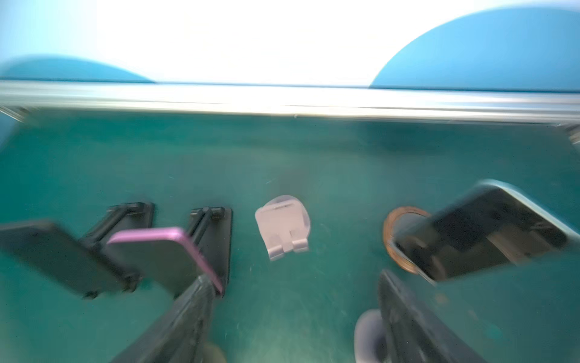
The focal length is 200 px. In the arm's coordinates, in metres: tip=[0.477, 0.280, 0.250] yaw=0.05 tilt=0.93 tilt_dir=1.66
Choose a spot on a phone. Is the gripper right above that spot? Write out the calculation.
Phone: pixel (492, 230)
Where the gripper would land: (297, 278)
Offset right in the image ≈ 0.183 m
Offset up in the image ≈ 0.036 m
Image right, in the arm's axes = (cos(yaw), sin(yaw)) = (cos(0.05), sin(0.05)) = (0.999, 0.050)
Image up, in the arm's axes = (-sin(yaw), cos(yaw)) = (-0.050, 0.999)
Move = offset right * image right + offset up * image up = 0.183 * (0.999, 0.050) + 0.036 * (-0.050, 0.999) = (0.181, 0.045) m
New position = tip + move = (0.477, 0.280) + (0.181, 0.045) = (0.658, 0.325) m
Length of the move = sqrt(0.181^2 + 0.045^2) = 0.187 m
Lined up (within 0.02 m)? 0.187 >= 0.02, so no
